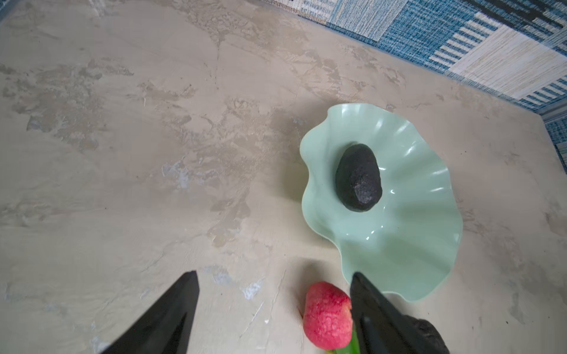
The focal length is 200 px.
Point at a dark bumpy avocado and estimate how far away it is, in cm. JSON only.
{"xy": [357, 177], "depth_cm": 25.5}
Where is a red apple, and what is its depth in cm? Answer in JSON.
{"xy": [327, 317], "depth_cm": 18.8}
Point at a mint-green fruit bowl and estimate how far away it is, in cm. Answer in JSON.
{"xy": [398, 241], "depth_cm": 27.7}
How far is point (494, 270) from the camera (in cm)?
32.7
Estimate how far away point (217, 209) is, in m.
0.241
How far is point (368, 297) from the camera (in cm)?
8.0
